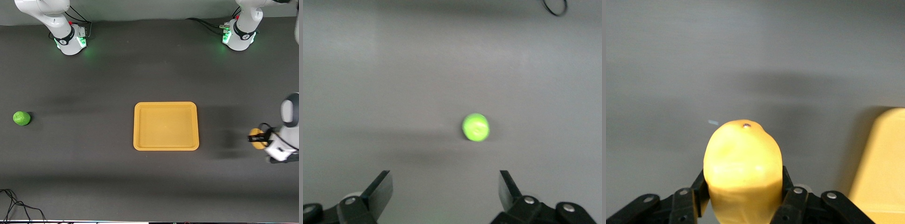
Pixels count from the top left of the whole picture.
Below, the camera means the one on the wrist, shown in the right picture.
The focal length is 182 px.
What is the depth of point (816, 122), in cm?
30.8
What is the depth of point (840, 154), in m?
0.333
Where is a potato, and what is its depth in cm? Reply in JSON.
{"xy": [742, 173], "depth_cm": 11.9}
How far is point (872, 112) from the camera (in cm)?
30.5
